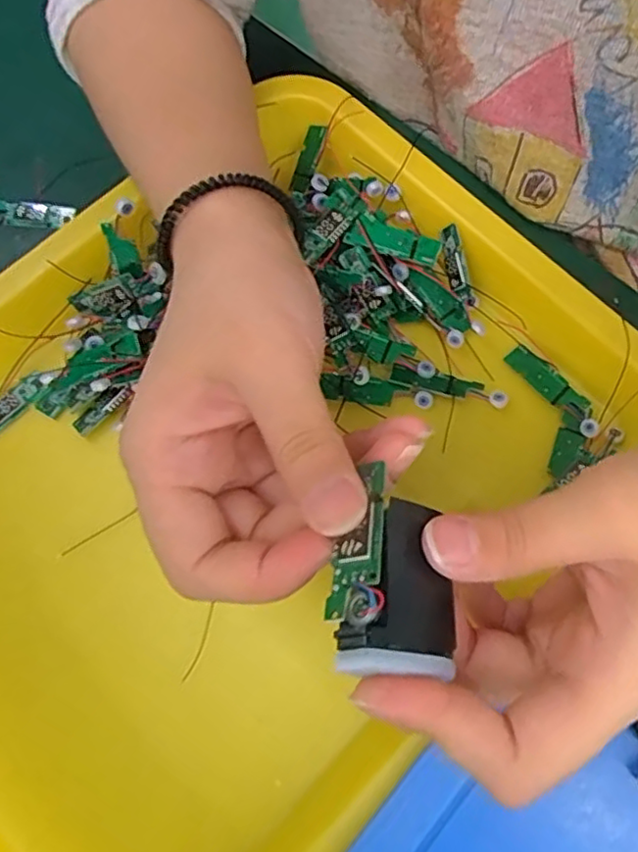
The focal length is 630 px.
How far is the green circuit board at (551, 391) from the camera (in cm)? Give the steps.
Edge pixels: (514, 347), (598, 433)
Actual span: about 5.3 cm
Span in the image = sqrt((598 - 514)^2 + (433 - 347)^2) = 120 px
Distance from the camera = focal length * actual span / span in the image = 630 * 5.3 / 120 = 27.8 cm
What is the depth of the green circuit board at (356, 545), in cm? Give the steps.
Edge pixels: (368, 463), (348, 618)
Actual span: about 3.9 cm
Span in the image = sqrt((368 - 348)^2 + (618 - 463)^2) = 156 px
Distance from the camera = focal length * actual span / span in the image = 630 * 3.9 / 156 = 15.8 cm
